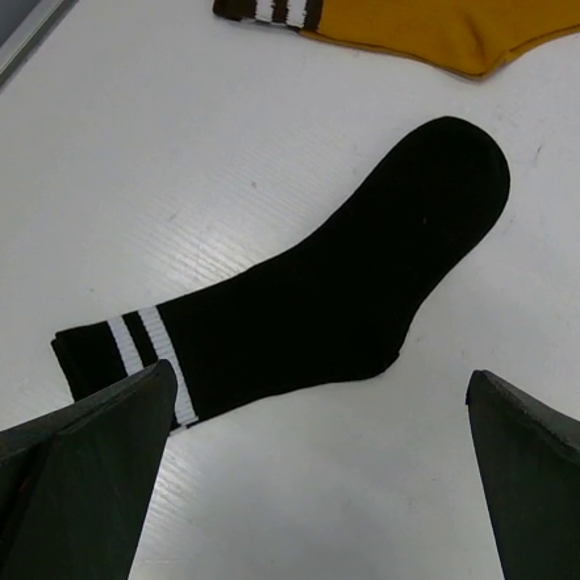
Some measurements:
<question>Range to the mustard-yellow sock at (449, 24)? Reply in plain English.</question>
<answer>34.7cm or so.</answer>
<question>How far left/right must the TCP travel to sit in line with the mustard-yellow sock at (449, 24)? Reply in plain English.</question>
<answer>7.5cm right, more or less.</answer>
